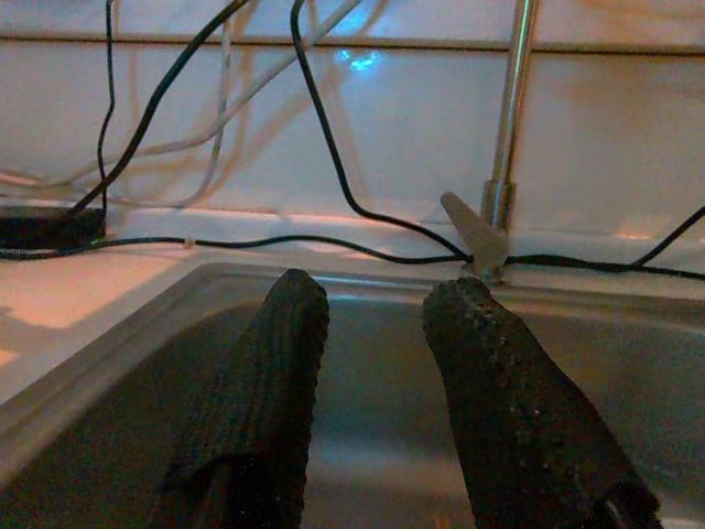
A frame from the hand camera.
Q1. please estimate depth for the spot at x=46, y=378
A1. about 9.3 inches

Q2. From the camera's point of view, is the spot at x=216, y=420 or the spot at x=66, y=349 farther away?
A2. the spot at x=66, y=349

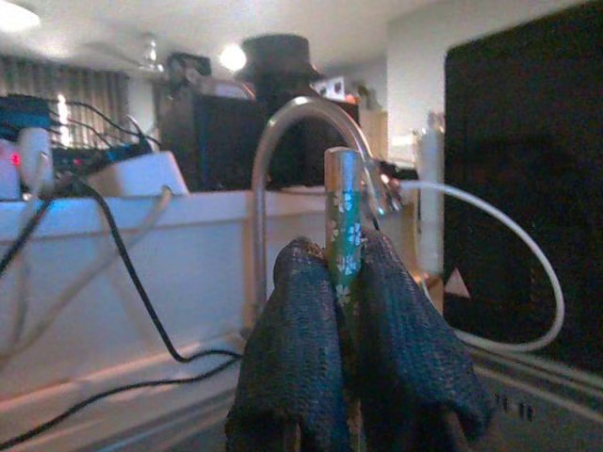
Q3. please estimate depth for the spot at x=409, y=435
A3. about 2.3 inches

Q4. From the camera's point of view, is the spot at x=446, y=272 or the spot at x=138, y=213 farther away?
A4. the spot at x=446, y=272

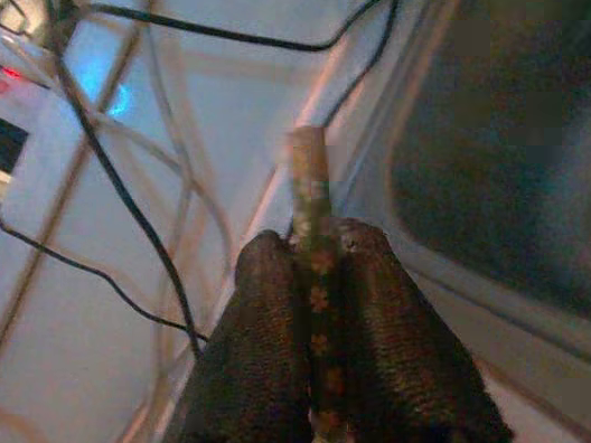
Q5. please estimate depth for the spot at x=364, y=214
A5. about 12.9 inches

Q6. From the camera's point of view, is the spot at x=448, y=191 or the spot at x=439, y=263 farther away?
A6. the spot at x=448, y=191

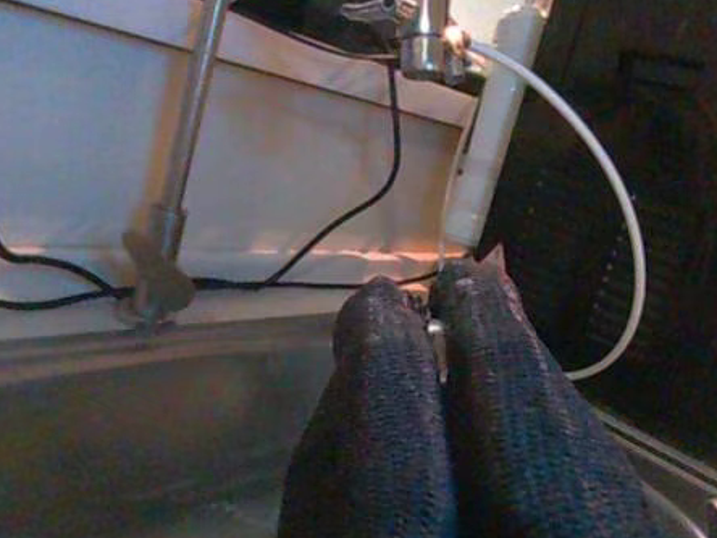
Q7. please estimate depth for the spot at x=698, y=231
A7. about 20.2 inches

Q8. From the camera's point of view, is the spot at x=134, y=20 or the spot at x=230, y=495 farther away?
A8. the spot at x=230, y=495

